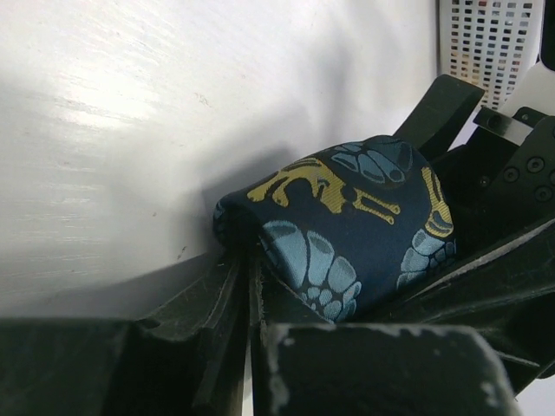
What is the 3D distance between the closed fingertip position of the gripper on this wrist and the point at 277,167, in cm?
4.5

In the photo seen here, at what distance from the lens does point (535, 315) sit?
142 millimetres

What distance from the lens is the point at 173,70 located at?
0.109m

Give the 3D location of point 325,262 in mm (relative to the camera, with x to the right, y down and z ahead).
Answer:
(14, 16, 109)

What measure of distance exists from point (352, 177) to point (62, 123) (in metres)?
0.086

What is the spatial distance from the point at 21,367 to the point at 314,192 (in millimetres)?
95

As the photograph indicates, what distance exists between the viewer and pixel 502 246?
0.130m

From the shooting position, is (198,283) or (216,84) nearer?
(198,283)

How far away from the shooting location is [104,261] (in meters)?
0.097

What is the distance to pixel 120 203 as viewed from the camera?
0.326 feet

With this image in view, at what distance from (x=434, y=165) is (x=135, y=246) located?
0.140 meters

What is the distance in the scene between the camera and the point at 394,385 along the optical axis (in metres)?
0.031

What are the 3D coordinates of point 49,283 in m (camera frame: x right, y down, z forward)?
(-0.053, 0.018, 0.085)

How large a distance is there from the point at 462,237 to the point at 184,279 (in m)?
0.122

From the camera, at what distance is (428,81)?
1.573 ft

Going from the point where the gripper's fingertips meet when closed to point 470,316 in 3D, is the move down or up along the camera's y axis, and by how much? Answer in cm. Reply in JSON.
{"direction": "down", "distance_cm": 2.0}

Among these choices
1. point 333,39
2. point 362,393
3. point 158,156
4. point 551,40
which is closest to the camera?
point 362,393

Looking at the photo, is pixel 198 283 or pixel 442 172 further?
pixel 442 172

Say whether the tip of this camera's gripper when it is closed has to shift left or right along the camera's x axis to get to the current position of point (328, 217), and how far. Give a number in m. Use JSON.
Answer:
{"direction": "right", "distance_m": 0.027}

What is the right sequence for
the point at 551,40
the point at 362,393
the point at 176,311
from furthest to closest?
the point at 551,40 > the point at 176,311 > the point at 362,393

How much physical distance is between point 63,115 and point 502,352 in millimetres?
162

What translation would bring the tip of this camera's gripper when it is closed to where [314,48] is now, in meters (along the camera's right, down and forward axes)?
(0.030, -0.097, 0.038)

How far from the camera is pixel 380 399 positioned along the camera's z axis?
1.17 inches

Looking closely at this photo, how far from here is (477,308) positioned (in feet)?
0.404

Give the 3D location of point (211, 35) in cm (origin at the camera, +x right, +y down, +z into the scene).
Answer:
(-2.1, -5.5, 12.0)

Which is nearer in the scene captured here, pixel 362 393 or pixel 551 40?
pixel 362 393
